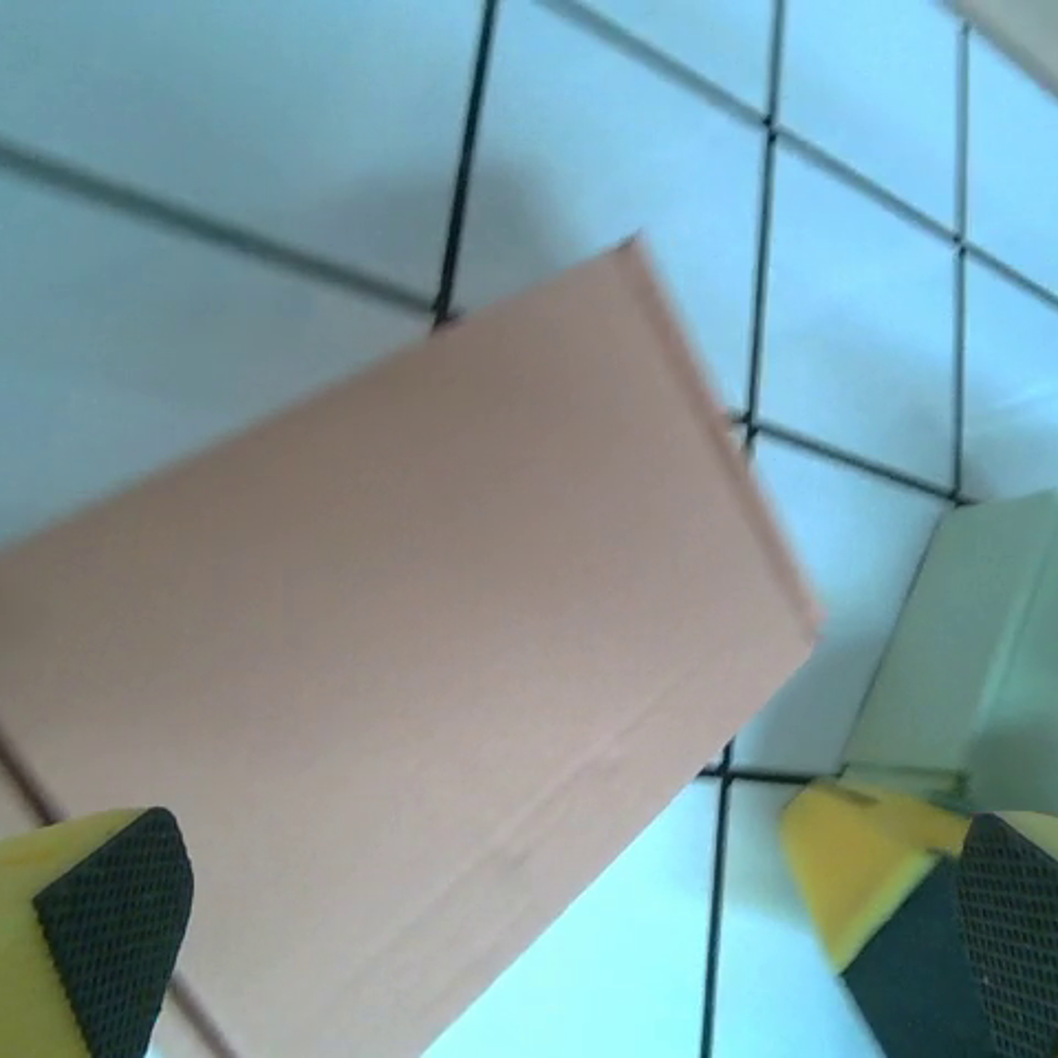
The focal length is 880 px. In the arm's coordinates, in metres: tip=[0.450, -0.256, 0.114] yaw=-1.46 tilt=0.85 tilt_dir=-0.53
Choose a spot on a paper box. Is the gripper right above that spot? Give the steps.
Paper box: at (366, 728)
Going straight down, the gripper lands at: (356, 794)
Offset right in the image ≈ 0.001 m
Offset up in the image ≈ 0.011 m
Image right, in the arm's axes = (cos(yaw), sin(yaw)) = (cos(-1.46), sin(-1.46)) = (0.111, -0.994)
Image up, in the arm's axes = (-sin(yaw), cos(yaw)) = (0.994, 0.111)
Move = offset right × image right + offset up × image up = 0.001 × (0.111, -0.994) + 0.011 × (0.994, 0.111) = (0.011, 0.000) m
Target = tip + move = (0.450, -0.256) + (0.011, 0.000) = (0.461, -0.256) m
Length of the move = √(0.011² + 0.000²) = 0.011 m
Lined up (within 0.02 m)? 0.011 < 0.02, so yes
